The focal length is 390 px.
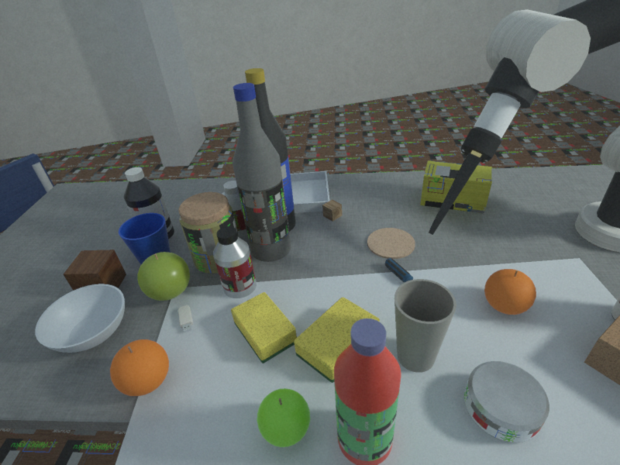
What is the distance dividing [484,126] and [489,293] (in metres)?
0.24

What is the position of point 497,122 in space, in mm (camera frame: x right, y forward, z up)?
(264, 546, 154)

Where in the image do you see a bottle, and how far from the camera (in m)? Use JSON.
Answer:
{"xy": [260, 182], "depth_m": 0.605}

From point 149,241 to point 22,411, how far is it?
288 mm

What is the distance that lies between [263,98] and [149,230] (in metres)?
0.33

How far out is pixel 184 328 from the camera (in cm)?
58.4

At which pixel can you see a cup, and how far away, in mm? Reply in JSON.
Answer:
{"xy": [144, 229], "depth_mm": 728}

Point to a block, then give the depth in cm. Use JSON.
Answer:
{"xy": [332, 210], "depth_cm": 77.3}

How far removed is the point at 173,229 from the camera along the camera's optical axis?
80.7 cm

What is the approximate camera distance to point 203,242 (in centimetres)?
64.0

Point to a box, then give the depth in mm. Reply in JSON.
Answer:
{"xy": [443, 180], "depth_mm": 761}

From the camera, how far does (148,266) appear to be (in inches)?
23.77

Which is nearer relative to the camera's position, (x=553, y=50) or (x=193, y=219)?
(x=553, y=50)

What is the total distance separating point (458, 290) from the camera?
24.24 inches

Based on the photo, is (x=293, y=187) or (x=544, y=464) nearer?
(x=544, y=464)

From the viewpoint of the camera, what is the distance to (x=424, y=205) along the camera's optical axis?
809mm

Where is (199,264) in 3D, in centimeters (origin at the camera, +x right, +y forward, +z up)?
(-19.3, 67.7, -5.6)

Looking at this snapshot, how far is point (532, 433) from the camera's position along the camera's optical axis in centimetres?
41.8

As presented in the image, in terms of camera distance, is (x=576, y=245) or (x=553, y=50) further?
(x=576, y=245)

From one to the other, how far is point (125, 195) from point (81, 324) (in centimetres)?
23.9

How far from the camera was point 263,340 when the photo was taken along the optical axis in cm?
52.4
